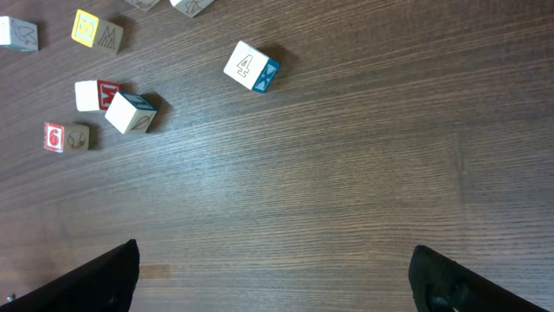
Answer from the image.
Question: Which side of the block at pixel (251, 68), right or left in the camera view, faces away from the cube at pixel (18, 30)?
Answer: right

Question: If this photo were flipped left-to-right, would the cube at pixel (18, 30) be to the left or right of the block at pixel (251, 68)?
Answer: right

